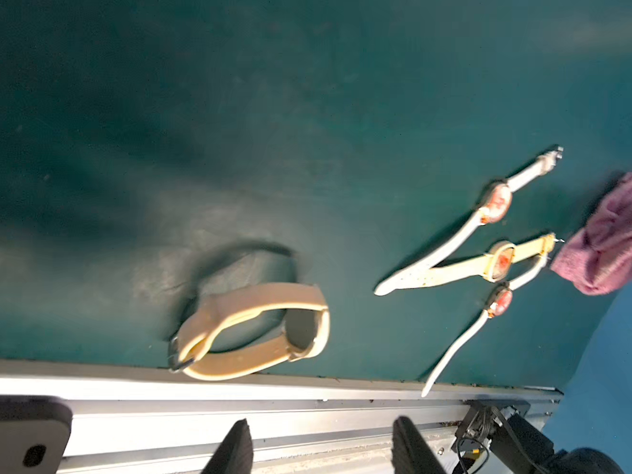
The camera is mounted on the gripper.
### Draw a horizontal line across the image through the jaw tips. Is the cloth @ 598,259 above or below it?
In the image, the cloth @ 598,259 is above the jaw tips.

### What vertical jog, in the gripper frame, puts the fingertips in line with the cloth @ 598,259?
In the gripper's frame, the vertical correction needed to align with the cloth @ 598,259 is 7.8 centimeters down.

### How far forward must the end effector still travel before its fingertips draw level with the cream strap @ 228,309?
The axial distance from the jaws to the cream strap @ 228,309 is 4.5 centimeters.

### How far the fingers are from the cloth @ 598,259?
Measured from the fingertips, the cloth @ 598,259 is 37.6 centimeters away.

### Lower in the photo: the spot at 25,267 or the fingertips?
In the photo, the fingertips appear lower than the spot at 25,267.

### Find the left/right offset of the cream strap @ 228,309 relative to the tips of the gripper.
Relative to the jaws, the side-to-side position of the cream strap @ 228,309 is 3.9 centimeters to the left.

